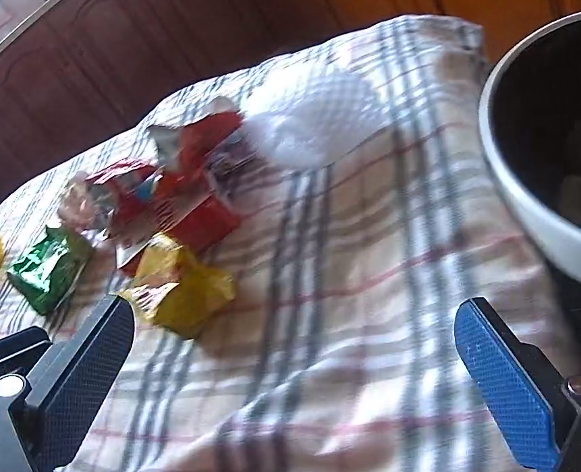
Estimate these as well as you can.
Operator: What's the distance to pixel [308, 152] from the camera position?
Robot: about 239mm
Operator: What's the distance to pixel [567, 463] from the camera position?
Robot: about 50mm
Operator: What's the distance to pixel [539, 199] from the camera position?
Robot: about 152mm
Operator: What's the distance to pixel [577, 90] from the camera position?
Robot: about 224mm
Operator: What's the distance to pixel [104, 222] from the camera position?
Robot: about 299mm
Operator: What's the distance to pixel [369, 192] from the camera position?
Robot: about 230mm
